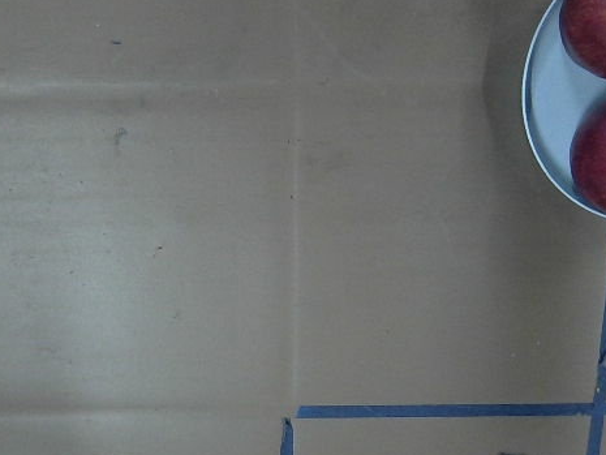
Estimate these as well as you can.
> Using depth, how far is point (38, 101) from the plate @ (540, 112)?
It comes to 33.8 centimeters.
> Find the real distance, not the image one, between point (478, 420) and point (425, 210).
Roughly 16.8 centimeters in a straight line.
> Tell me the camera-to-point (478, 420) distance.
That's 46.4 centimeters.
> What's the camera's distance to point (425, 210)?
About 43.4 centimeters.
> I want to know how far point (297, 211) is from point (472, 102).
About 13.9 centimeters apart.
